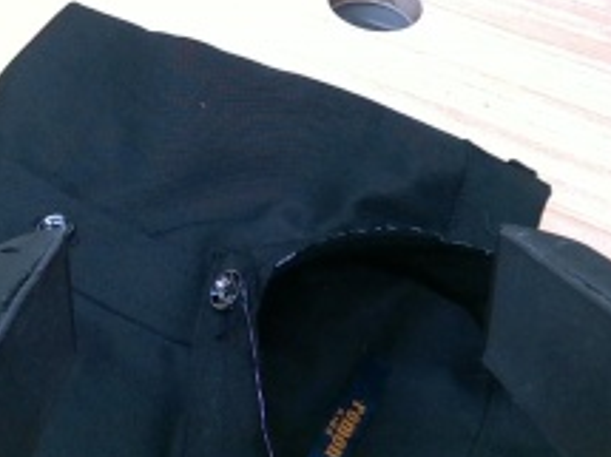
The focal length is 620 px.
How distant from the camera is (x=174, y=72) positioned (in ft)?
0.75

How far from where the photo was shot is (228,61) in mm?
232

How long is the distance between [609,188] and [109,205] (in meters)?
0.21

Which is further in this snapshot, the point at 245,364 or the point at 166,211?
the point at 166,211

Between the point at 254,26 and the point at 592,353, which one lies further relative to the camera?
the point at 254,26

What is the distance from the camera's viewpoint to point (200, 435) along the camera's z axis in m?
0.14

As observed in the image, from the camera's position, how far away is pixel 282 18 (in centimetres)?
32.0

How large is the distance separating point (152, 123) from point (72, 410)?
10.5 centimetres

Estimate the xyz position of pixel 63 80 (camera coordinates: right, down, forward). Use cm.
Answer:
(-9.0, -5.5, 22.0)

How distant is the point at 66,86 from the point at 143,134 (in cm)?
3.7

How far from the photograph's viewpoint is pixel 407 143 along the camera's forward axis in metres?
0.22

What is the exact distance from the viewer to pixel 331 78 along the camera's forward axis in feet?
0.98

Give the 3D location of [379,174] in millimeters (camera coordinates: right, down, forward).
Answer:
(24, -18, 211)

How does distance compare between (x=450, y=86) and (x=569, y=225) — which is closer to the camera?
(x=569, y=225)

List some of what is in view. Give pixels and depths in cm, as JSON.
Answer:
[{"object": "small sewn label", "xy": [336, 435], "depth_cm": 18.3}, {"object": "open collar", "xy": [387, 268], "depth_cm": 21.2}]

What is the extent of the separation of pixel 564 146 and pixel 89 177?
0.21m

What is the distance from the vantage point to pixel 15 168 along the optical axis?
192 mm

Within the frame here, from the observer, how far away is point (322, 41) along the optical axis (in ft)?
1.02
